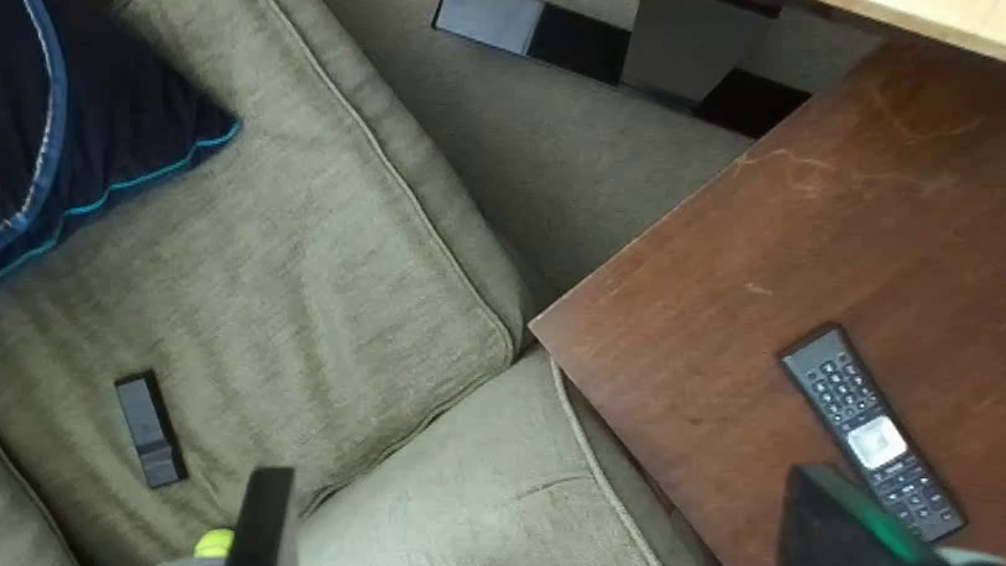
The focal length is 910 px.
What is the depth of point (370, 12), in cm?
128.3
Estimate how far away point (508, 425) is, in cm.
82.5
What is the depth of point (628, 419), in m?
0.78
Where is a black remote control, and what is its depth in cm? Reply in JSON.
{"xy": [826, 367], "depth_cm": 72.7}
